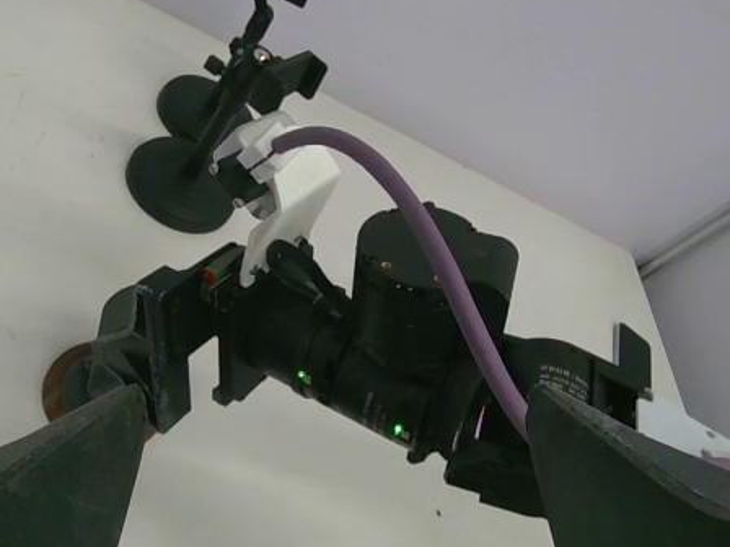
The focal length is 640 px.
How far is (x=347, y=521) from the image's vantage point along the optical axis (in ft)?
1.794

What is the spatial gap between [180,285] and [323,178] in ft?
0.285

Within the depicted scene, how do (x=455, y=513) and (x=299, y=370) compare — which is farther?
(x=455, y=513)

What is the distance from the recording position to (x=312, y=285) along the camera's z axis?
33.7 cm

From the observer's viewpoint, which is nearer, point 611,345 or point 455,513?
point 455,513

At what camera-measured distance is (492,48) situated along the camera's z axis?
848 mm

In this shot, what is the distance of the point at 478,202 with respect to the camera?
0.959m

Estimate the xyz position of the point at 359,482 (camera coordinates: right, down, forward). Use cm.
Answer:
(-0.5, 19.2, 57.5)

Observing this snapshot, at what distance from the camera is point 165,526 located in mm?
458

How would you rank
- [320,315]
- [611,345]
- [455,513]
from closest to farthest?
[320,315], [455,513], [611,345]

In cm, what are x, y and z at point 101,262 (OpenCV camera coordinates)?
(-23.0, -0.9, 55.2)

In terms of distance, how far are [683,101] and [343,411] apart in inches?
32.20

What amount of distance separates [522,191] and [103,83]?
0.654 m

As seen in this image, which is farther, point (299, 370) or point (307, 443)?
point (307, 443)

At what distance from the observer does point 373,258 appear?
0.865 ft

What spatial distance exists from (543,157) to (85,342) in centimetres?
73.8

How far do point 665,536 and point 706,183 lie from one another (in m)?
1.106

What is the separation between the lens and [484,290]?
25.5cm

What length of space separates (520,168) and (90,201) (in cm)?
66.2

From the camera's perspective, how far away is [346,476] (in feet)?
1.875

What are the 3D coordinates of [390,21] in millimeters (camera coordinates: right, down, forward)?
(30, -308, 813)

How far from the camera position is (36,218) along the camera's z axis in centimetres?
54.0

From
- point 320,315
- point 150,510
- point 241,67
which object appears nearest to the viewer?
point 320,315
